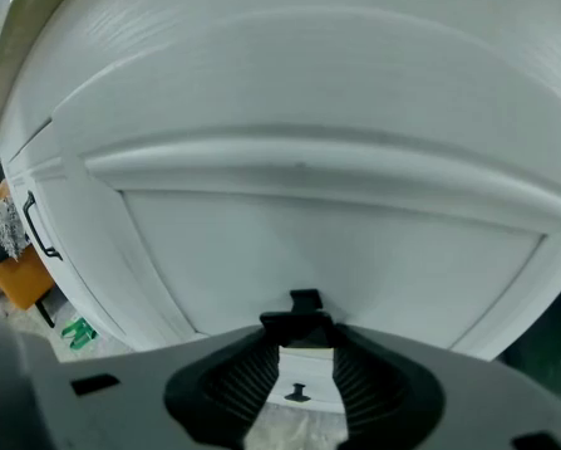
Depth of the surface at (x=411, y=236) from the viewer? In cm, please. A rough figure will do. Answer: 7
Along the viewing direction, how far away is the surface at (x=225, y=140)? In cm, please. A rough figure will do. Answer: 7
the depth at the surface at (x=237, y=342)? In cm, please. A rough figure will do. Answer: 8
